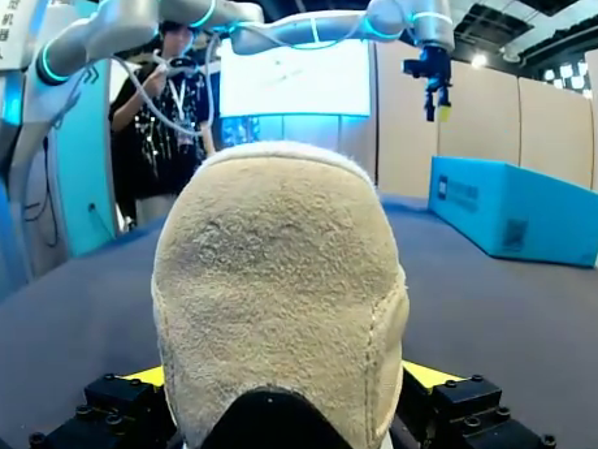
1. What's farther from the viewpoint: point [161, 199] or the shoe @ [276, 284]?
point [161, 199]
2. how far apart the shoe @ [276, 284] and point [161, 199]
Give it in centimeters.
108.2 cm
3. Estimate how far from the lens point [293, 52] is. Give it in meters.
1.682 m
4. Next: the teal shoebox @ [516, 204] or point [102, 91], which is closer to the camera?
the teal shoebox @ [516, 204]
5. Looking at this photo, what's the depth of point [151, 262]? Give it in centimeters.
31.9 cm
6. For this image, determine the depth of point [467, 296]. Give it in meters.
0.231 m
